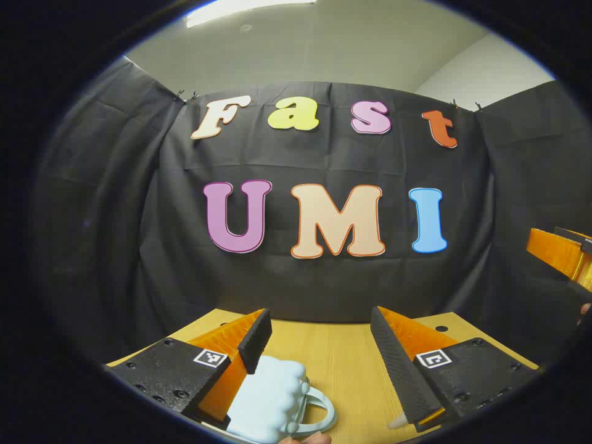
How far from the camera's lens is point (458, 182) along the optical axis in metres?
0.619

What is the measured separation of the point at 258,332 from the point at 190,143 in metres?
0.988

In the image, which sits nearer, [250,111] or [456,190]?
[456,190]

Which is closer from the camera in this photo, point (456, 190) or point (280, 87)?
point (456, 190)

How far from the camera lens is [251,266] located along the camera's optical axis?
72.0 centimetres

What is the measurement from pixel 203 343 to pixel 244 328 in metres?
0.034

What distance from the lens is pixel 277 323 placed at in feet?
2.212

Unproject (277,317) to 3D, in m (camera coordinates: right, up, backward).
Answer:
(-0.087, -0.434, -0.706)

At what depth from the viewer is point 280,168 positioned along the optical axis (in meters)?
0.725

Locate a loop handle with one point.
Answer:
(320, 411)

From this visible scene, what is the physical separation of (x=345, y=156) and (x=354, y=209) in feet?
0.783

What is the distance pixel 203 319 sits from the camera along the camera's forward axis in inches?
25.62

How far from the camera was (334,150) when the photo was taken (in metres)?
0.702

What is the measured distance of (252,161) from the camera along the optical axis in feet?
2.438

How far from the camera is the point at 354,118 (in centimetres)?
70.1

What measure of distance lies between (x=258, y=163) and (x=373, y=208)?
48.1cm

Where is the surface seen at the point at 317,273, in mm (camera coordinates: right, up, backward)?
(76, -210, -683)
